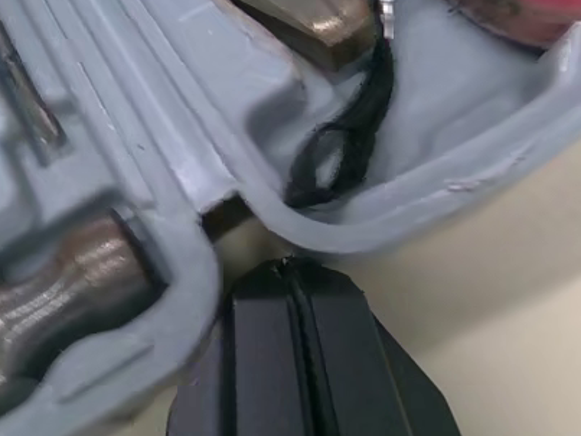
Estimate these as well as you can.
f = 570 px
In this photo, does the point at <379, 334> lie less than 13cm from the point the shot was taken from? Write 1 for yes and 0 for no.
1

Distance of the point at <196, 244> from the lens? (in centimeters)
It's 9cm away.

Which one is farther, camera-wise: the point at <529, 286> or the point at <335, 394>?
The point at <529, 286> is the more distant one.

